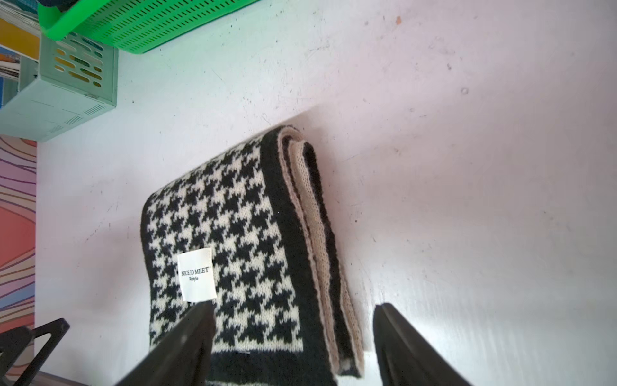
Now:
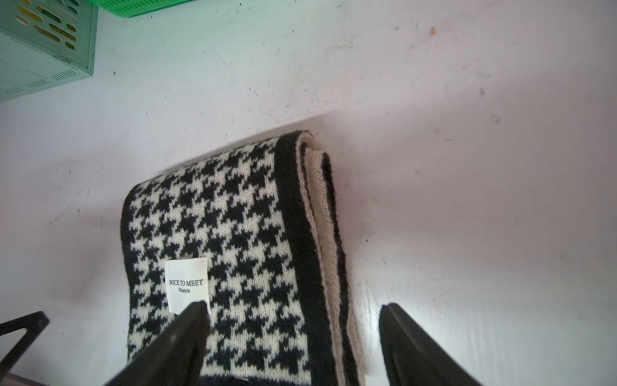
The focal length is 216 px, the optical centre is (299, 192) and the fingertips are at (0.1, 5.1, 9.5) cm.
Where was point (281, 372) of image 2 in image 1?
[277, 343]
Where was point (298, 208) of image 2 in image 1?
[282, 192]
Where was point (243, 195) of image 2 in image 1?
[237, 187]
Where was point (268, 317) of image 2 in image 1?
[264, 294]
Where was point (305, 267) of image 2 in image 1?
[292, 245]
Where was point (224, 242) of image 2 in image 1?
[224, 231]
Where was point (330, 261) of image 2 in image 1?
[318, 240]
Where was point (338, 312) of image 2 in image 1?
[328, 286]
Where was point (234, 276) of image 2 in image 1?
[234, 261]
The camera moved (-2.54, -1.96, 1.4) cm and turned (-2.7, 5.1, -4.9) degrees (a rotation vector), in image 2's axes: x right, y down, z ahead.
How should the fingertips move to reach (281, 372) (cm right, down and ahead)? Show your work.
In image 1: (277, 343)
Lens distortion: small
Corrected for the turn = (277, 343) rotated by (2.7, -5.1, 4.9) degrees = (246, 327)
Shift in y = 327 - 372 = -45 px
Pixels from centre = 327 - 192 = 135 px
Depth = (focal length * move down - pixels from centre * move ahead) / shift = (216 * (-1.96) - 135 * 1.4) / (-45) = (-423.36 - 189) / (-45) = -612.36 / (-45) = 13.6 cm
Right of the camera ≈ -1.1 cm
Down from the camera ≈ 10.6 cm
Offset = (right, down, depth) - fingertips = (-1.1, 10.6, 13.6) - (0.1, 5.1, 9.5) = (-1.2, 5.5, 4.1) cm
Would the fingertips close on that exact spot? no
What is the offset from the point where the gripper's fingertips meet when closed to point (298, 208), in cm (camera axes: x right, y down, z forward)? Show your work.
In image 1: (282, 192)
Lens distortion: small
Corrected for the turn = (282, 192) rotated by (2.7, -5.1, 4.9) degrees = (263, 179)
Shift in x = 263 - 298 = -35 px
Pixels from centre = 263 - 299 = -36 px
Depth = (focal length * move right - pixels from centre * move ahead) / shift = (216 * (-2.54) - (-36) * 1.4) / (-35) = (-548.64 - (-50.4)) / (-35) = -498.24 / (-35) = 14.2 cm
Right of the camera = (x - centre x) * depth / focal length = (298 - 299) * 14.2 / 216 = -0.1 cm
Down from the camera = (y - centre y) * depth / focal length = (208 - 192) * 14.2 / 216 = 1.1 cm
Offset = (right, down, depth) - fingertips = (-0.1, 1.1, 14.2) - (0.1, 5.1, 9.5) = (-0.2, -4.0, 4.7) cm
Would the fingertips close on that exact spot? no
